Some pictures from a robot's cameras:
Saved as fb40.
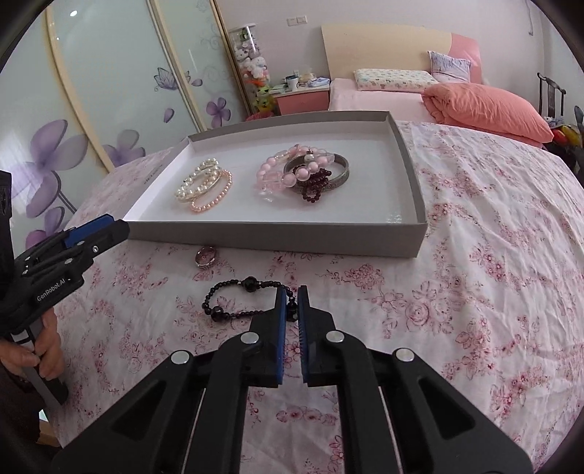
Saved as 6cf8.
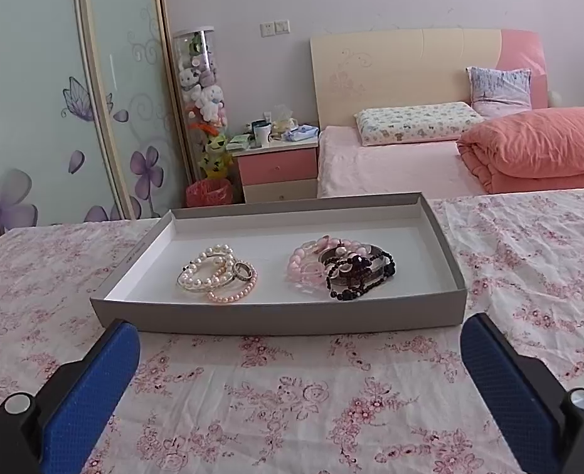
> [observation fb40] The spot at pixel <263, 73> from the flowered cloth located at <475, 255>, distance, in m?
2.126
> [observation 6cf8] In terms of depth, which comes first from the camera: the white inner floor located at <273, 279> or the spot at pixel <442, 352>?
spot at pixel <442, 352>
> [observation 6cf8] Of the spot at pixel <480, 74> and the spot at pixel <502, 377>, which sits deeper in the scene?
spot at pixel <480, 74>
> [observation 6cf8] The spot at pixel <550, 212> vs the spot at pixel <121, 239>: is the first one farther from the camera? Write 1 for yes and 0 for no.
0
